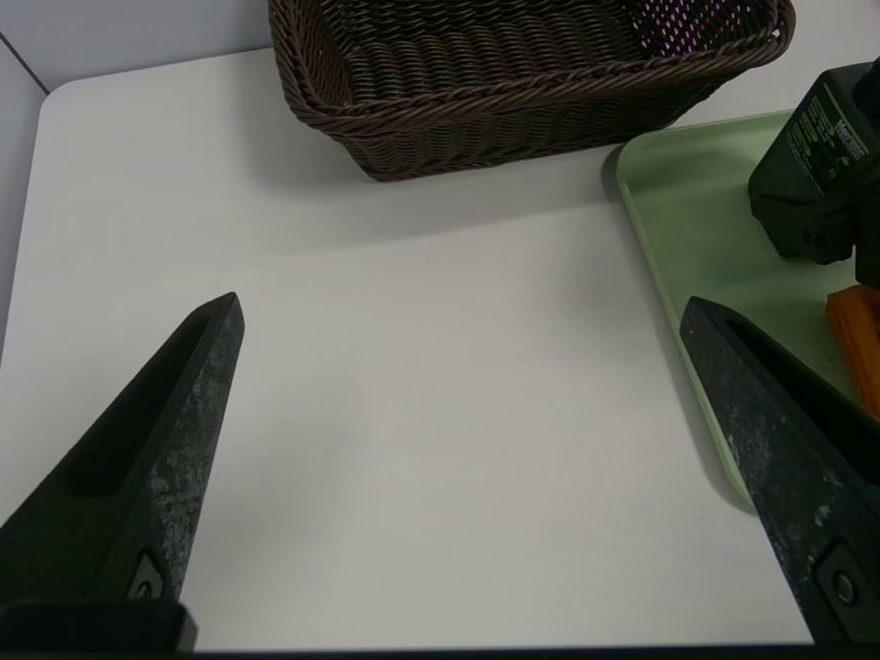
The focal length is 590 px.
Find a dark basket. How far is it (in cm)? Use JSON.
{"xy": [409, 111], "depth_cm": 32.1}
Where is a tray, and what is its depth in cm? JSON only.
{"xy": [682, 168], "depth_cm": 41.2}
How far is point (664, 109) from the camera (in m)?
0.386
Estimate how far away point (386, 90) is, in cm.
45.1
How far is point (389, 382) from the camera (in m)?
0.361
